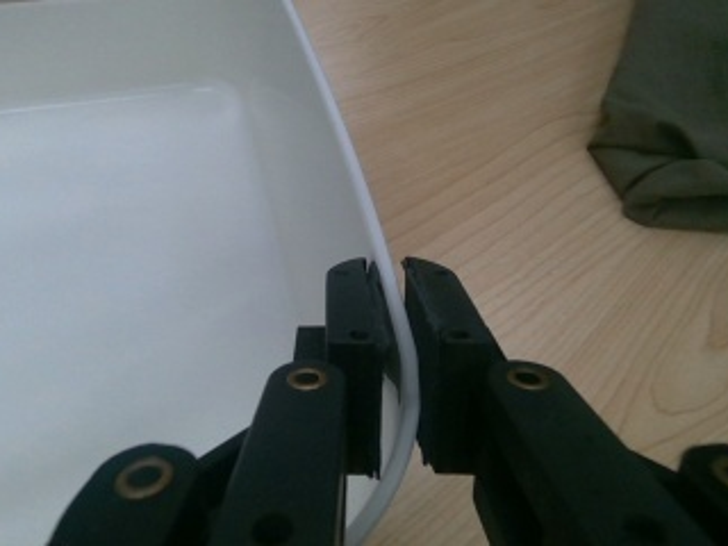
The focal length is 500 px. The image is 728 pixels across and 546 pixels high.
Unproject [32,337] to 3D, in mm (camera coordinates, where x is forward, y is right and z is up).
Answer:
(186, -131, -26)

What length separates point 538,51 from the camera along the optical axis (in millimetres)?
343

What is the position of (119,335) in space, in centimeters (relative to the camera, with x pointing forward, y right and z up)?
(19.1, -9.8, -2.5)

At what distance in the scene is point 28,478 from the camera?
15.9 cm

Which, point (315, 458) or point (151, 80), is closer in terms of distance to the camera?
point (315, 458)

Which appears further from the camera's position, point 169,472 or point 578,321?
point 578,321

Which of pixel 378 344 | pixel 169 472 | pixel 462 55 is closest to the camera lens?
pixel 169 472

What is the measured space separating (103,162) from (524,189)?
0.696 feet

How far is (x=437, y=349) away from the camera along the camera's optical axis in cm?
7.7

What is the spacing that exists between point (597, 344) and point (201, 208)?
18.3cm

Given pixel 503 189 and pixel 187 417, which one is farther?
pixel 503 189

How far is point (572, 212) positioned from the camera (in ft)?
0.831

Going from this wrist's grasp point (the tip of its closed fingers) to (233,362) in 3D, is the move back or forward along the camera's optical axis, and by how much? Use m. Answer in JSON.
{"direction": "forward", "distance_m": 0.076}

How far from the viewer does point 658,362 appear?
0.677 ft

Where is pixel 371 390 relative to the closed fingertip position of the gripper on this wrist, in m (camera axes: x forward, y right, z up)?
(-0.036, -0.002, -0.011)

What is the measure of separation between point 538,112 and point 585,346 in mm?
158

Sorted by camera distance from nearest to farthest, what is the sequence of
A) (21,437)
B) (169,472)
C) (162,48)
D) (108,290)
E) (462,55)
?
(169,472) → (21,437) → (108,290) → (162,48) → (462,55)

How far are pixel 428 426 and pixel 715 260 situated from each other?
0.740 feet

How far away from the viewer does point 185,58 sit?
25.3 centimetres

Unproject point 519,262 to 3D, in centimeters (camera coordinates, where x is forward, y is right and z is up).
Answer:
(23.0, 7.1, 0.5)

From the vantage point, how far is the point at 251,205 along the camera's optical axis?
0.230m

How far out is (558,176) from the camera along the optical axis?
268 mm

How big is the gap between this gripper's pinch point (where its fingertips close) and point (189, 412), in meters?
0.103

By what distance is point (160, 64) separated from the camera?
0.828 ft

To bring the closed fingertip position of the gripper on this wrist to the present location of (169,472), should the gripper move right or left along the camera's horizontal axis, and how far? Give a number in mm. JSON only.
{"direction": "left", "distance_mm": 25}

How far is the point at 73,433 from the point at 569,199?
24.6 cm

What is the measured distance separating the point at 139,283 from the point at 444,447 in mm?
167
